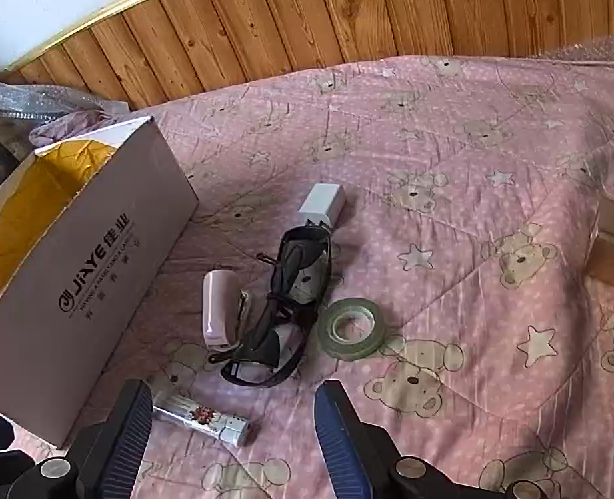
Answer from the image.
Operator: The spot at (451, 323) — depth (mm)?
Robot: Looks like 273 mm.
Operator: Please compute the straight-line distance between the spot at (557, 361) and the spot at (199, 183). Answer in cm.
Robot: It comes to 42.6 cm.
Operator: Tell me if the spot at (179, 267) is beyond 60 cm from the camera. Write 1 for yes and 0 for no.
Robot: 0
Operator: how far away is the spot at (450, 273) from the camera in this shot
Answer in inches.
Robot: 11.9 in.
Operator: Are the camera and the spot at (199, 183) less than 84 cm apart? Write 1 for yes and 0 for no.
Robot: 1
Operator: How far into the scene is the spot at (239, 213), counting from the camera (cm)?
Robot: I'd say 42.3 cm.
